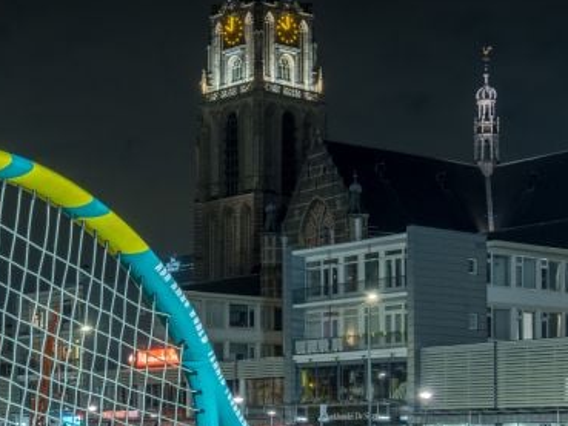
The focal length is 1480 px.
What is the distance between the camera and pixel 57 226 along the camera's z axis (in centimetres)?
2048

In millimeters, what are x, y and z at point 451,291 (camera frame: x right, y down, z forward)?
(7525, 3527, 66428)

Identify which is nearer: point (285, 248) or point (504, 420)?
point (504, 420)

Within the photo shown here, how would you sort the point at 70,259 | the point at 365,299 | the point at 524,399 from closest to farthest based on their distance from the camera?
1. the point at 70,259
2. the point at 524,399
3. the point at 365,299

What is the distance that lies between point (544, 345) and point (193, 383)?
35655 millimetres

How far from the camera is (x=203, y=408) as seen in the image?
2277 centimetres

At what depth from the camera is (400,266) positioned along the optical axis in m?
66.9

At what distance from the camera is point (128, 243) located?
2222cm

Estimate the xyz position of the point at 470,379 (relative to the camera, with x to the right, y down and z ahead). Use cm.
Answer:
(757, 676, 6011)

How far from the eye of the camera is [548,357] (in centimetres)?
5625

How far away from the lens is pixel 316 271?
73.0m

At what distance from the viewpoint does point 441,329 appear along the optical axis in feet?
215

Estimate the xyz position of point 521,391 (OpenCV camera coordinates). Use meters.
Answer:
(9.13, 6.89, 57.03)

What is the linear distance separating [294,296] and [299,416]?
6.38 metres

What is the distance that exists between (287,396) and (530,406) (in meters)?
17.7

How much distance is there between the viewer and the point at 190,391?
23082mm

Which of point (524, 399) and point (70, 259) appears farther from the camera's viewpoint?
point (524, 399)

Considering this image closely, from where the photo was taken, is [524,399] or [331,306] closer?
[524,399]

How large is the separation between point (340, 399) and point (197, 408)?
45.7m

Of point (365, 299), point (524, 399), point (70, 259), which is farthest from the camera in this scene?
point (365, 299)

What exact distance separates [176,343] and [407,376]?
41918 mm

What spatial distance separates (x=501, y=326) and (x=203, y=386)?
46385 millimetres

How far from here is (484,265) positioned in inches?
2655
